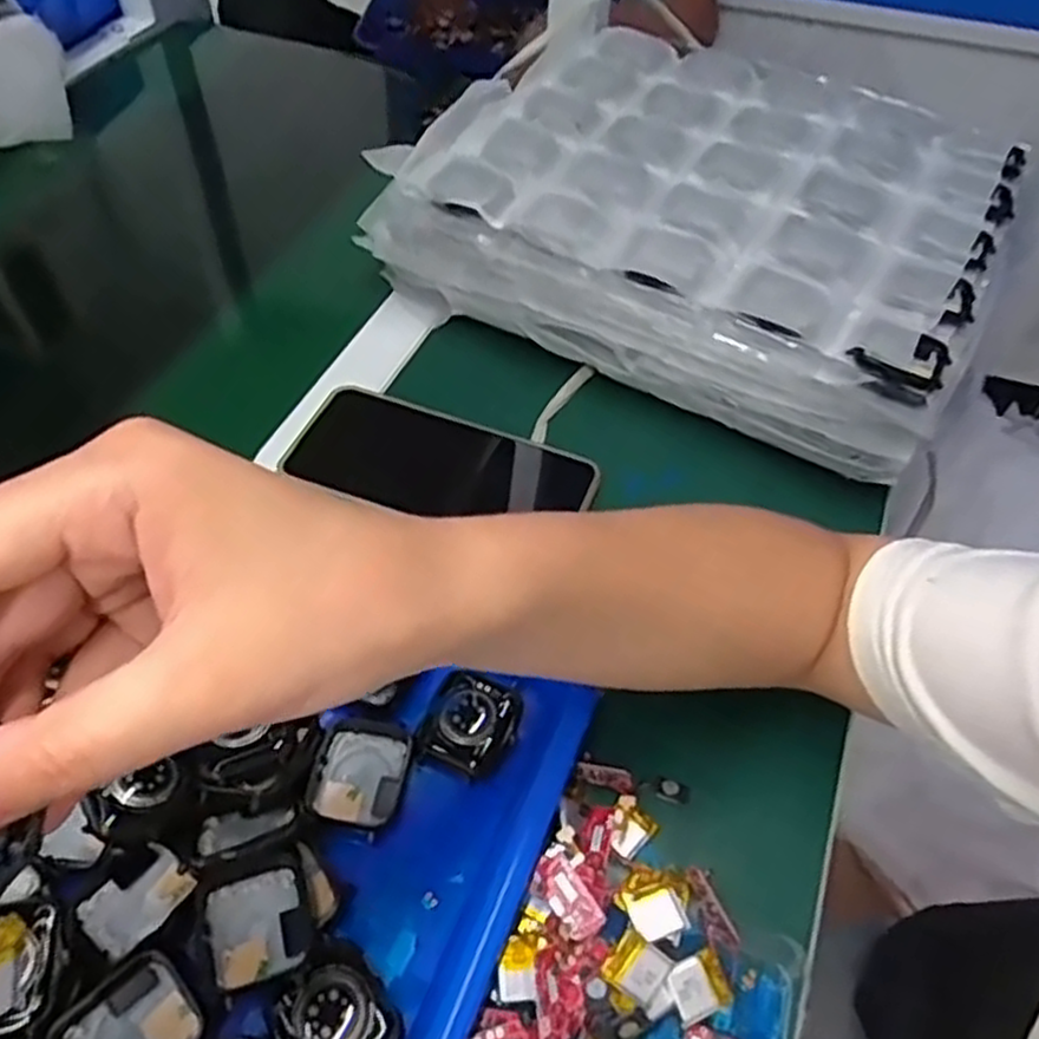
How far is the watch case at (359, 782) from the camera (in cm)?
34.3
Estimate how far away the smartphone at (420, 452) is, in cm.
46.4
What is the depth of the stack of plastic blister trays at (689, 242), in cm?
53.7
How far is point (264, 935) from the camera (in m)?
0.293
